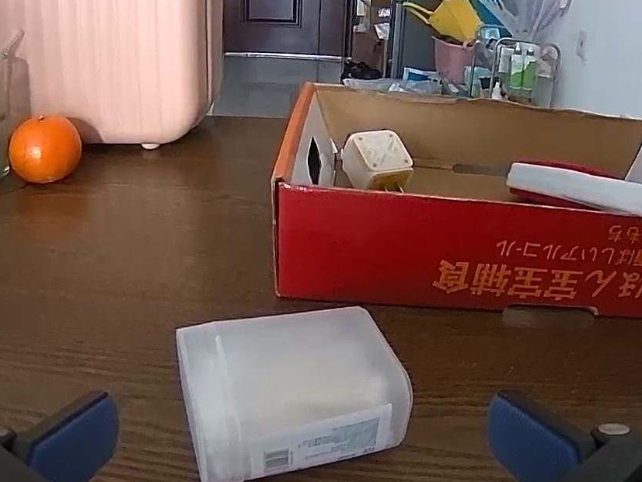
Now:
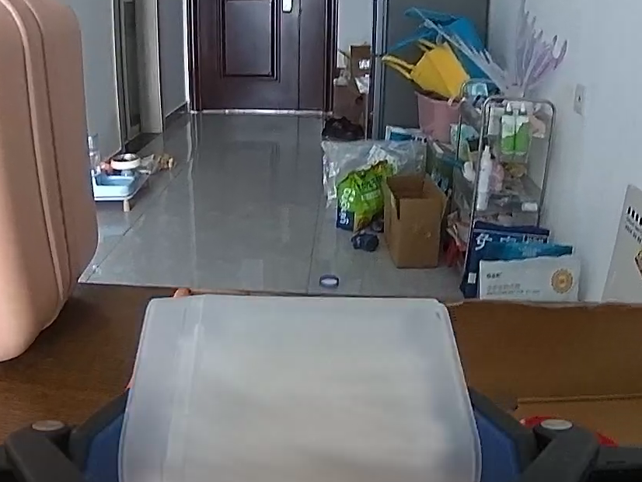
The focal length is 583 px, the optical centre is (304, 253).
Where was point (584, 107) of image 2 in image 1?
[585, 51]
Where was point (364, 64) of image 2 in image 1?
[384, 12]
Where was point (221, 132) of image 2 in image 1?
[242, 73]
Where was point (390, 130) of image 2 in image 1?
[408, 71]
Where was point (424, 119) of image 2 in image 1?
[440, 62]
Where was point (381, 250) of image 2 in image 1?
hidden
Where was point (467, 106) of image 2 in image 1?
[480, 47]
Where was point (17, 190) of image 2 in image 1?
[200, 21]
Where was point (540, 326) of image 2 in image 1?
[526, 120]
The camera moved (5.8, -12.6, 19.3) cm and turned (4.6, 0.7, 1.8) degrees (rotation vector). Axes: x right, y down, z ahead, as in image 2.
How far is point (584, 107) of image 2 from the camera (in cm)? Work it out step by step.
Match in image 1: (585, 51)
Lens distortion: too large to triangulate
Depth ≈ 155.0 cm
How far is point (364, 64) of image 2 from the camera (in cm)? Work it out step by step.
Match in image 1: (384, 12)
Lens distortion: too large to triangulate
Depth ≈ 361.7 cm
